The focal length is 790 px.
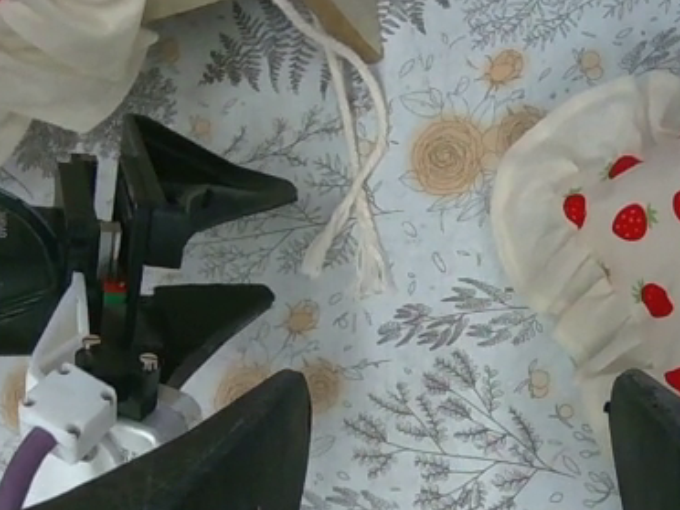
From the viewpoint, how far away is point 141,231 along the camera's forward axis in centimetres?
27.7

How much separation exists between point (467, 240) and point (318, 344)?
98 mm

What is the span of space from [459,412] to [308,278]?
0.112 metres

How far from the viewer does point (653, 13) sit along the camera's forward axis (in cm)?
39.0

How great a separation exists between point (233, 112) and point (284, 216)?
7.4 centimetres

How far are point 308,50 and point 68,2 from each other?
141mm

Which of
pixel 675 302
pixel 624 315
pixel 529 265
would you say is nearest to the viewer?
pixel 675 302

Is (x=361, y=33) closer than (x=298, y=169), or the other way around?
(x=361, y=33)

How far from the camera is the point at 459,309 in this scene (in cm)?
40.3

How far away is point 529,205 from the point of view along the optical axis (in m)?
0.375

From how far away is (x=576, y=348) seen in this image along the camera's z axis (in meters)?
0.367

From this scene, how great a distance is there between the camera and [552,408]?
374mm

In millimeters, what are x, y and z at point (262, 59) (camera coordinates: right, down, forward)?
(-43, -114, 479)

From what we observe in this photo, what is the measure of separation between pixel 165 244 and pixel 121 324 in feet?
0.102

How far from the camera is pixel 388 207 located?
0.429 m

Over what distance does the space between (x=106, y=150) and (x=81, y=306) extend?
248 millimetres

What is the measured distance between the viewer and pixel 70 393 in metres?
0.242

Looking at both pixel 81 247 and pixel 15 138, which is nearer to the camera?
pixel 81 247

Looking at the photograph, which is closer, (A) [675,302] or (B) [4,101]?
(A) [675,302]

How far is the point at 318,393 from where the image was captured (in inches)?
16.73

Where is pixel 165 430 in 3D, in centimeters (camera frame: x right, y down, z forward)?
(-5.2, 5.4, 25.1)

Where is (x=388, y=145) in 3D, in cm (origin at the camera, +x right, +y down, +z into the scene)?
(2.8, -6.0, 43.6)

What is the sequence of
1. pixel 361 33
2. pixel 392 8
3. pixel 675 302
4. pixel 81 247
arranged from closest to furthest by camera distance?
pixel 81 247 < pixel 675 302 < pixel 361 33 < pixel 392 8
